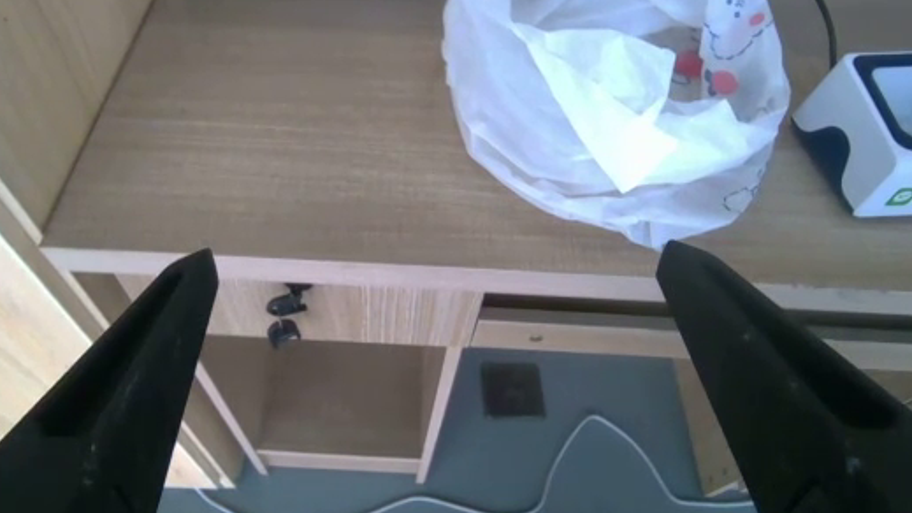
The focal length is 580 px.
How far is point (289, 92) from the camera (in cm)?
48.1
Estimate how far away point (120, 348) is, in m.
0.095
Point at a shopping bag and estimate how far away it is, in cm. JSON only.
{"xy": [612, 106], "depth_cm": 34.8}
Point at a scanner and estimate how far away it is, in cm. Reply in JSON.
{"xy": [891, 130], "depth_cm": 39.6}
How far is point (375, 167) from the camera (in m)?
0.435
